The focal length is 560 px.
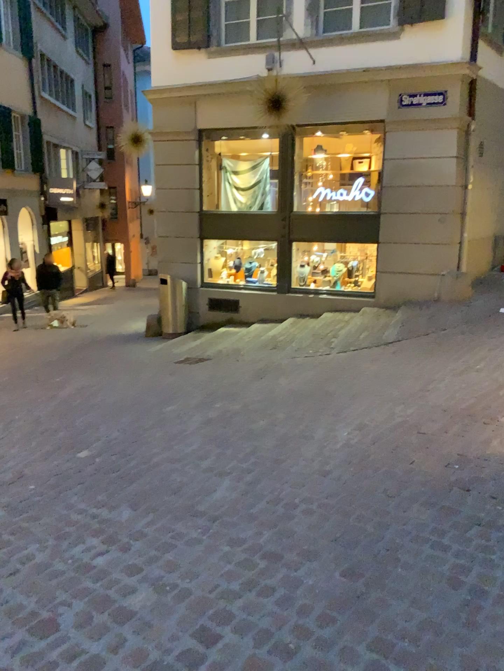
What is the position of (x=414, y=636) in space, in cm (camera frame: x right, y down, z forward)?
(56, 106, 191)

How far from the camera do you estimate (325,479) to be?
3154 millimetres

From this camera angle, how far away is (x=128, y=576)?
7.53ft

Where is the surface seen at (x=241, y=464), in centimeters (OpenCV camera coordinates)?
(-6, 84, 344)

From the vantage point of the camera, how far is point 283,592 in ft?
7.09

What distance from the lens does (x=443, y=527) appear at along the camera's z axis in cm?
262

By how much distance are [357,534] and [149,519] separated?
1.02m

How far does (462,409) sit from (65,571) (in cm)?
308

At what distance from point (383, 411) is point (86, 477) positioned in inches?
88.1

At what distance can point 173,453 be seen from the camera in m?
3.68

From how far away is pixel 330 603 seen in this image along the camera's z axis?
82.4 inches

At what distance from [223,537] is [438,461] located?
1466 mm

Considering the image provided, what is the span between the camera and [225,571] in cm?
231

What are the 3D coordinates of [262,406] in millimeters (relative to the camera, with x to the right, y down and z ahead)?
(97, 655, 4656)

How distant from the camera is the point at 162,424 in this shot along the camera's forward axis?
4316mm

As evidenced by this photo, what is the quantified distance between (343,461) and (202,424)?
128cm

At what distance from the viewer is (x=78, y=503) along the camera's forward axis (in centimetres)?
300
